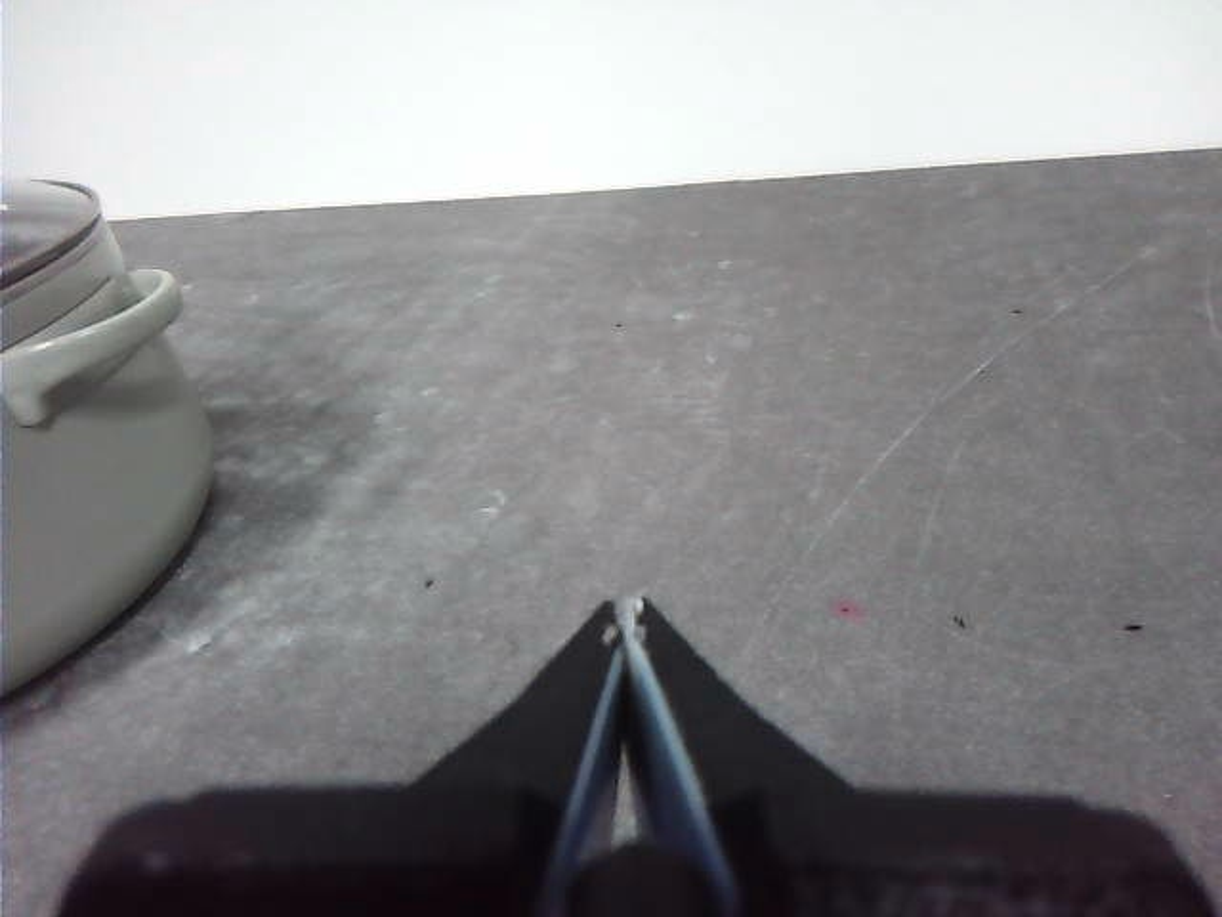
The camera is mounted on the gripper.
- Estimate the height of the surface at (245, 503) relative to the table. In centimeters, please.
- 0.0 cm
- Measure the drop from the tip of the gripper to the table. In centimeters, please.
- 12.2 cm
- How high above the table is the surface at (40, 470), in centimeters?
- 8.2 cm
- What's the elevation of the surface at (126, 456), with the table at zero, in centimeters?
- 6.8 cm
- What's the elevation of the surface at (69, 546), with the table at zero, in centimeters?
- 5.3 cm
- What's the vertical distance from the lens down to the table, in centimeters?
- 21.6 cm
